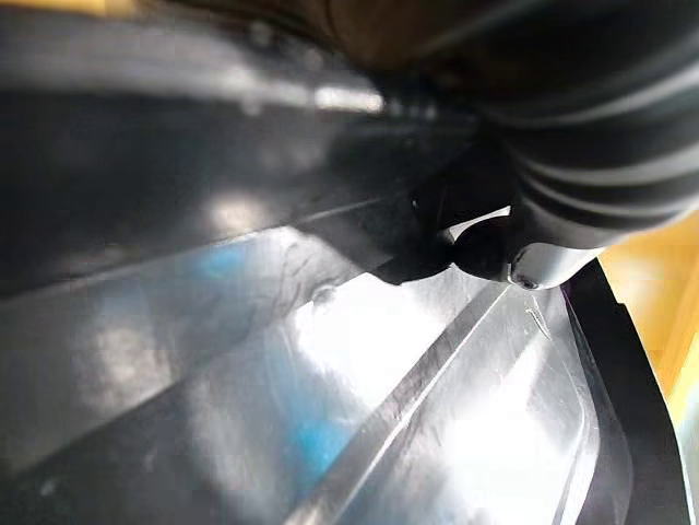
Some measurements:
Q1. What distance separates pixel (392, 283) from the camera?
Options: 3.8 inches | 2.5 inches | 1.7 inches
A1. 3.8 inches

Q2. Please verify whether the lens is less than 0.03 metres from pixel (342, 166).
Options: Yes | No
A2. No

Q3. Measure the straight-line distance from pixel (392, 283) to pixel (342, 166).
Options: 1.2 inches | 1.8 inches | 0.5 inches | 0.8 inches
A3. 1.8 inches

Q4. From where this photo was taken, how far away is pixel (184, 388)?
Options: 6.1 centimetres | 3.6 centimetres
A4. 6.1 centimetres

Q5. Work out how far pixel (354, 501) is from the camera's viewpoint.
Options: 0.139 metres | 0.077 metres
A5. 0.077 metres

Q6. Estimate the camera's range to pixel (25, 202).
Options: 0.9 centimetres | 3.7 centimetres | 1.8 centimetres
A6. 3.7 centimetres

